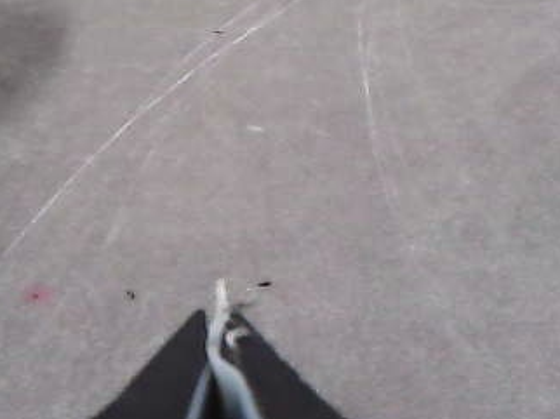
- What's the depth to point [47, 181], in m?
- Roughly 0.362m from the viewpoint.
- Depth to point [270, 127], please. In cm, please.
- It's about 41.0cm away.
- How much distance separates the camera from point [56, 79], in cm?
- Approximately 44.5cm.
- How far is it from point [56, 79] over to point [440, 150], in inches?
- The distance is about 8.6in.
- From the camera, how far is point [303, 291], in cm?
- Maybe 31.1cm.
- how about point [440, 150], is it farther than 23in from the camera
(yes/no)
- No.
